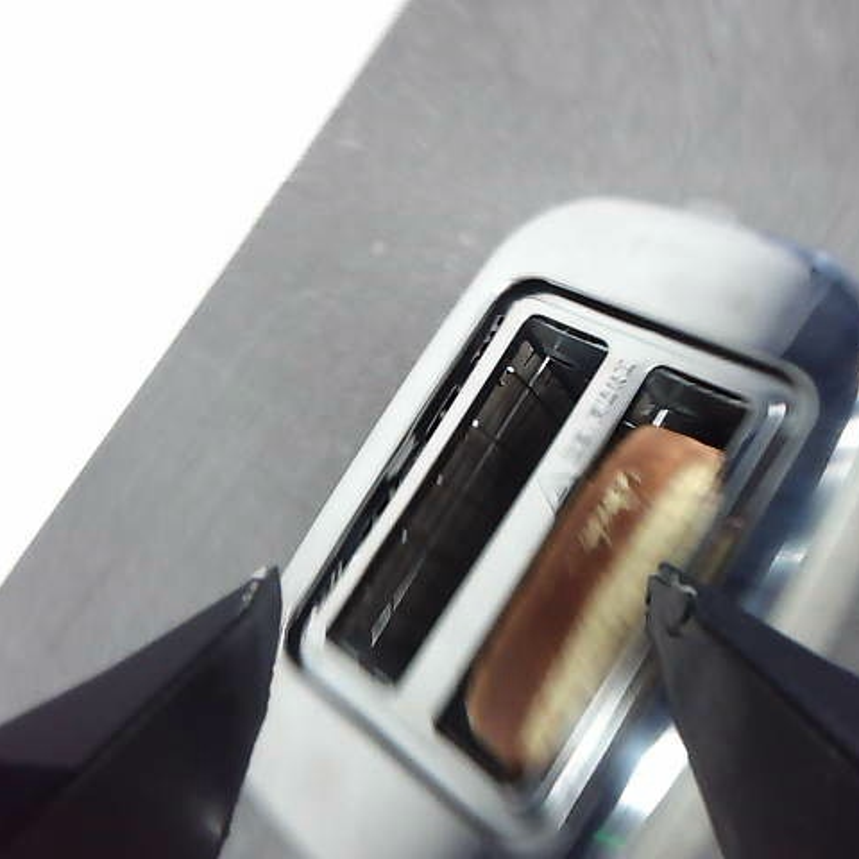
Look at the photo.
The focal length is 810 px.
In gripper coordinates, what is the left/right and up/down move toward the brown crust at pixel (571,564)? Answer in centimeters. It's 2.8 centimeters to the right and 4.0 centimeters down.
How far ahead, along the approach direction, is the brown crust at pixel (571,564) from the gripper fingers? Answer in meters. Roughly 0.080 meters ahead of the tips.
